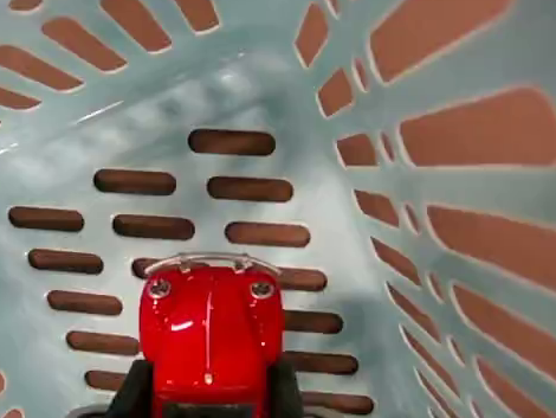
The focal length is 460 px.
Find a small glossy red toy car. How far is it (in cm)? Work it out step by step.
Pixel: (209, 317)
Edges: (153, 383), (271, 383)
Apparent span = 271 - 153 = 118 px
True span ≈ 3.4 cm
Depth = focal length * true span / apparent span = 460 * 3.4 / 118 = 13.3 cm
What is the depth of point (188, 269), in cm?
14.3
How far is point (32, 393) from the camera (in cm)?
21.9
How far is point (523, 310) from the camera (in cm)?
7.8
